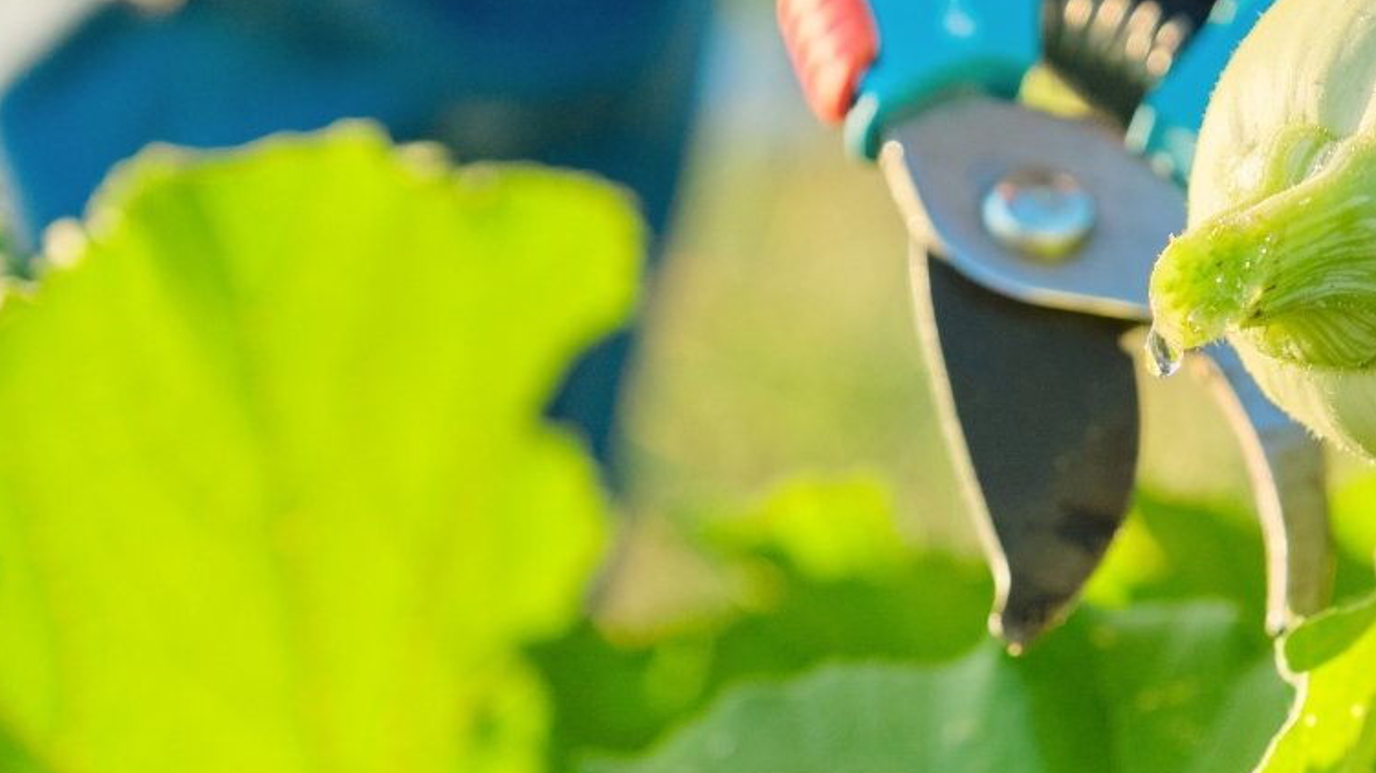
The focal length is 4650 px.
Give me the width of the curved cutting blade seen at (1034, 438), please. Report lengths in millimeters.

24

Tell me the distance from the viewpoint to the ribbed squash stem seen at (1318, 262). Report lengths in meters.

0.529

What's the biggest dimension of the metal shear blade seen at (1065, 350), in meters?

0.081

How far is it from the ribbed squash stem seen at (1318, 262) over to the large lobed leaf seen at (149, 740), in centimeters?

28.0

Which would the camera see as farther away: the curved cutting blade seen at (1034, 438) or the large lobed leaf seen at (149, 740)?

large lobed leaf

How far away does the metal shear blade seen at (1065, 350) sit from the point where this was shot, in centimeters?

61.1

